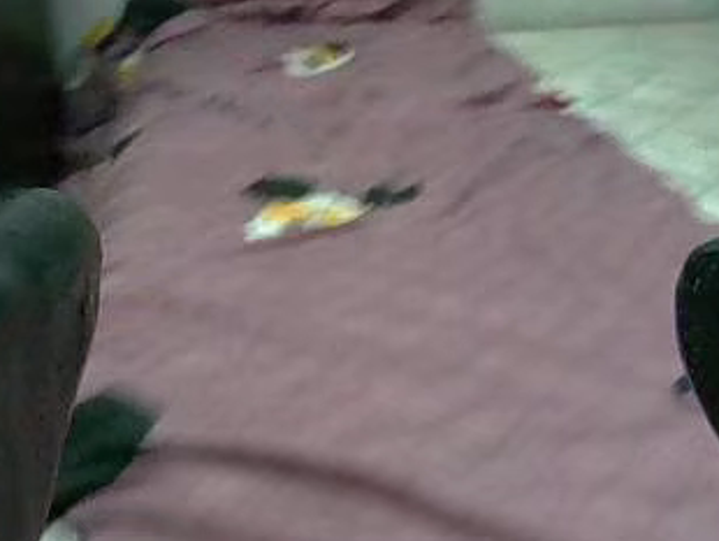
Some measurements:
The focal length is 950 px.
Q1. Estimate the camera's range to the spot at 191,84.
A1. approx. 39 inches

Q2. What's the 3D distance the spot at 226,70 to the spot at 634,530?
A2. approx. 32 inches

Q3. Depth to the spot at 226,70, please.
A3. approx. 42 inches

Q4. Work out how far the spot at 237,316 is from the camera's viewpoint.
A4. approx. 21 inches

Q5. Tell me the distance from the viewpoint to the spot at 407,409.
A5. approx. 17 inches

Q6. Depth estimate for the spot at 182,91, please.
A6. approx. 38 inches

